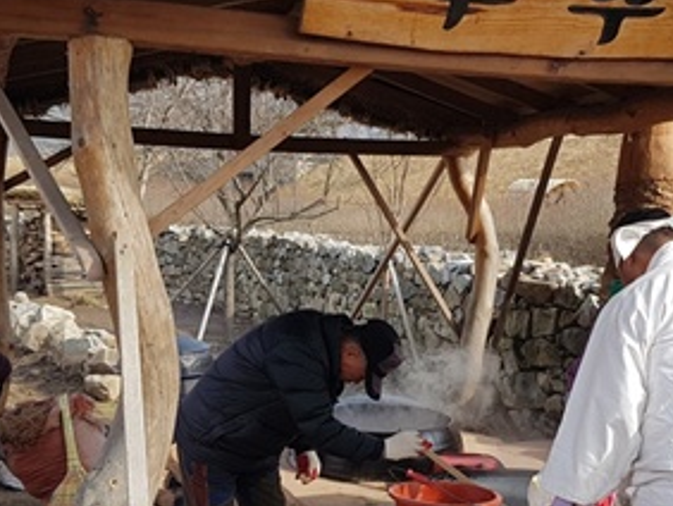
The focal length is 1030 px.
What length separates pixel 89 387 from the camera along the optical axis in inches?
393

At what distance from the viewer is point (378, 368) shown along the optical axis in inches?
162

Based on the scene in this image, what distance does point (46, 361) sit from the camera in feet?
40.9

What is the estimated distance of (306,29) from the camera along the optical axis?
3.31 m

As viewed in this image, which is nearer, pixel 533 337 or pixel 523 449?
pixel 523 449

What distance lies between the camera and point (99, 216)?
3.04 m

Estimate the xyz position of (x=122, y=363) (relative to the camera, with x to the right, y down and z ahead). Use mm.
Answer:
(-576, 302, 2814)

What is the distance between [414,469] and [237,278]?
45.6 feet

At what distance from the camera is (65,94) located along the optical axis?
7.22 meters

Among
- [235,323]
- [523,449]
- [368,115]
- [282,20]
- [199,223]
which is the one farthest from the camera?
[199,223]

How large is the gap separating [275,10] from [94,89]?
6.83 feet

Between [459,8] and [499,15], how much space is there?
143mm

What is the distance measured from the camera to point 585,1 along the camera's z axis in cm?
341

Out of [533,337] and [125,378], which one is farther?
[533,337]

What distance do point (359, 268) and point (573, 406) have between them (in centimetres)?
1183

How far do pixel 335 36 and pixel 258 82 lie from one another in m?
3.86

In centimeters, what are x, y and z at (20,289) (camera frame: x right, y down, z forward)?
(-621, 75, 2071)

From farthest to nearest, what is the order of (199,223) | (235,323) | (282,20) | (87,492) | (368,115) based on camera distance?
1. (199,223)
2. (235,323)
3. (368,115)
4. (282,20)
5. (87,492)

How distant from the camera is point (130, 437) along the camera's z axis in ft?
9.07

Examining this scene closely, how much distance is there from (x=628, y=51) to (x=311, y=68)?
3.65 metres

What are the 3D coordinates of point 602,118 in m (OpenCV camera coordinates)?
(1.59, -0.80, 6.16)

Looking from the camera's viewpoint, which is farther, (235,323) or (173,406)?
(235,323)

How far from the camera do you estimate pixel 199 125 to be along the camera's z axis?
1941 cm
